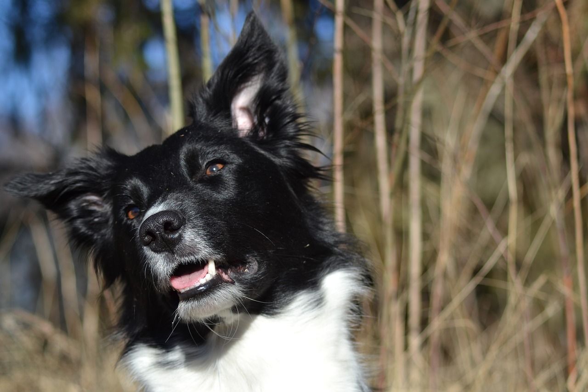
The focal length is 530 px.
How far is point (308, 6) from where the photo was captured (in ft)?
19.1

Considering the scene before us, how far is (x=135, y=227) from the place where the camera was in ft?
8.46

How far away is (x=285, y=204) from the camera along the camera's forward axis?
283 centimetres

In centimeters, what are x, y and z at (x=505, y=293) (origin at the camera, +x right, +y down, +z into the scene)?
(259, 120, 651)

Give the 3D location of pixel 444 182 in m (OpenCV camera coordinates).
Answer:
(1.07, -0.09, 3.77)

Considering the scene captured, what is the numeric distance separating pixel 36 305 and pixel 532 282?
20.2ft

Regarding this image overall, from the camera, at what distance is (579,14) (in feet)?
14.3

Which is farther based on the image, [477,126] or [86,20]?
[86,20]

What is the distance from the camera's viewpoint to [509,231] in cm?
347

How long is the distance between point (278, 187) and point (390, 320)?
52.6 inches

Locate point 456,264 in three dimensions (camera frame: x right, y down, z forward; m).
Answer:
(1.45, 0.62, 4.76)

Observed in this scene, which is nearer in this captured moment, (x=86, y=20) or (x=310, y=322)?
(x=310, y=322)

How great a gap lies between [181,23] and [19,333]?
12.8 ft

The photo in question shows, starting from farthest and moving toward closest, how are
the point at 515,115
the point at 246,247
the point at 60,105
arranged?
1. the point at 60,105
2. the point at 515,115
3. the point at 246,247

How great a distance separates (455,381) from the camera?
4.33 metres

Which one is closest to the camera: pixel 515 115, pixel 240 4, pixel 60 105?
pixel 240 4

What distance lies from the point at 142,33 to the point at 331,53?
2.11m

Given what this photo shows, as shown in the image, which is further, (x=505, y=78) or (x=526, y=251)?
(x=526, y=251)

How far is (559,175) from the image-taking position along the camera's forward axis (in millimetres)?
4148

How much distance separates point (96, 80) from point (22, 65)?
1.22 m

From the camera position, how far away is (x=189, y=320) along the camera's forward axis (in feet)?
8.04

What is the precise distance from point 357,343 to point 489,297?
462cm

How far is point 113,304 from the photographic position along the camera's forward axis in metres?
4.11
